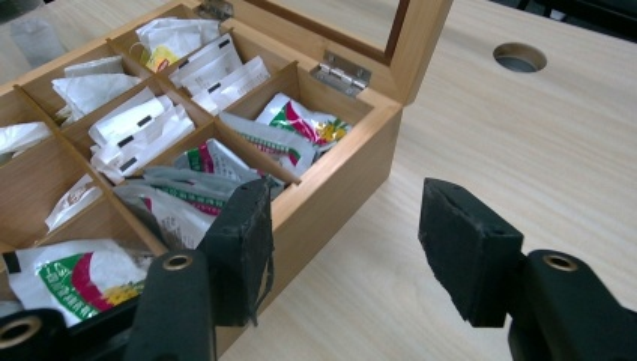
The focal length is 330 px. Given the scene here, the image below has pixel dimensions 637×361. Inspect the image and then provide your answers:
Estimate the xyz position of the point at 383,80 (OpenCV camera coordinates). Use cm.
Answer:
(4.0, -6.0, 19.8)

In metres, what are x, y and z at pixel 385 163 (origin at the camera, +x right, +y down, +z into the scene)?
(0.047, -0.012, 0.229)

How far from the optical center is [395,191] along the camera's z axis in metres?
0.248

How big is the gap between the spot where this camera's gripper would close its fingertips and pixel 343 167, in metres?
0.066

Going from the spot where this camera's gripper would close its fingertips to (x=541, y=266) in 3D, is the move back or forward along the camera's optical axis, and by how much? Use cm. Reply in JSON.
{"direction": "back", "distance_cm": 5.0}

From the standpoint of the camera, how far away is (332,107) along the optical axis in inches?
8.60

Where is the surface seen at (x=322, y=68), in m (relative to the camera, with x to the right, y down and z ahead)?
(0.003, -0.075, 0.221)

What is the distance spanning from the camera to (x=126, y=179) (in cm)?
16.6

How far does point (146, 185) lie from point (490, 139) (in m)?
0.257

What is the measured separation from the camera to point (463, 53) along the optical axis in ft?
1.107

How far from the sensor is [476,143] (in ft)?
0.884

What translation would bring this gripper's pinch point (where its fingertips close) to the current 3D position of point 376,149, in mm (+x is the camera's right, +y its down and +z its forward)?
(27, -25, 88)

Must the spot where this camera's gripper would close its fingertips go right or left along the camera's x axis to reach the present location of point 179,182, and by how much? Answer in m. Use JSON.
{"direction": "left", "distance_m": 0.078}

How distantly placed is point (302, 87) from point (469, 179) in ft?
0.473

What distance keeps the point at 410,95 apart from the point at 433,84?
0.137 metres

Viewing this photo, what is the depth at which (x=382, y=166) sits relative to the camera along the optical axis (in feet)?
0.747

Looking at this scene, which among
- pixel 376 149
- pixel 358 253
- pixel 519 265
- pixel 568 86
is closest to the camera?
pixel 519 265

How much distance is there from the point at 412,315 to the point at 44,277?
0.631 feet

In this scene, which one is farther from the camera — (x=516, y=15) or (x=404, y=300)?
(x=516, y=15)

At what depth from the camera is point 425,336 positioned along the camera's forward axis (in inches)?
7.52

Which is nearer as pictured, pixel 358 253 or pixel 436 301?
pixel 436 301

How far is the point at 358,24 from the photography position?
0.376 m

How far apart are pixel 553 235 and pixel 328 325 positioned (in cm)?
16.5

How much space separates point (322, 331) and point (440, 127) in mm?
192

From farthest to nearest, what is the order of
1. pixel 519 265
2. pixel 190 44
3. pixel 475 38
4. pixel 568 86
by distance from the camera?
1. pixel 475 38
2. pixel 568 86
3. pixel 190 44
4. pixel 519 265

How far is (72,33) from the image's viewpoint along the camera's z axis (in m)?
0.402

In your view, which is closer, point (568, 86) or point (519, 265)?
point (519, 265)
